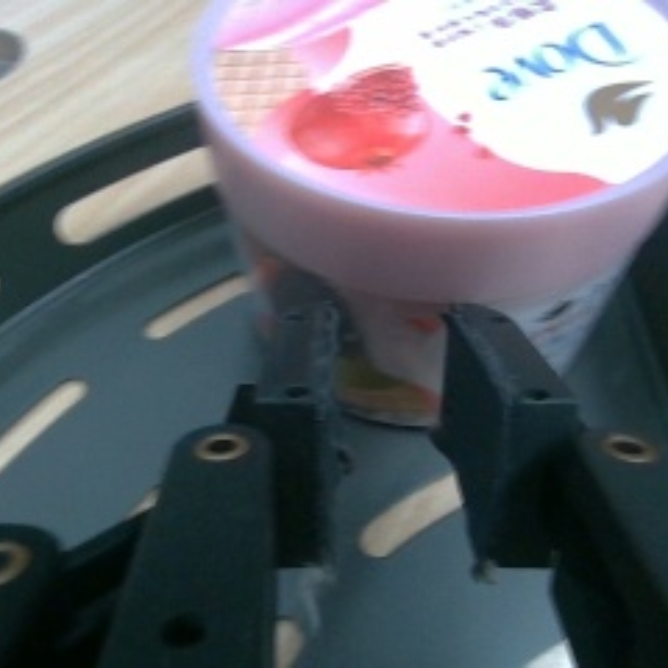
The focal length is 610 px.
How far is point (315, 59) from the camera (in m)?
0.112
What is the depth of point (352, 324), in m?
0.103
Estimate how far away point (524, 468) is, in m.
0.076
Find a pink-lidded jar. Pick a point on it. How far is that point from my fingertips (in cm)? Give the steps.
Where the fingertips would meet: pixel (385, 374), depth ~ 11.4 cm
Pink-lidded jar: pixel (455, 140), depth ~ 9.9 cm
Ahead = object depth - fingertip depth = 9.9 - 11.4 = -1.5 cm
Right of the fingertips ~ 1.0 cm
Down from the fingertips ~ -3.9 cm
Straight-line distance = sqrt(ahead**2 + right**2 + down**2) = sqrt((-1.5)**2 + 1.0**2 + (-3.9)**2) = 4.3 cm
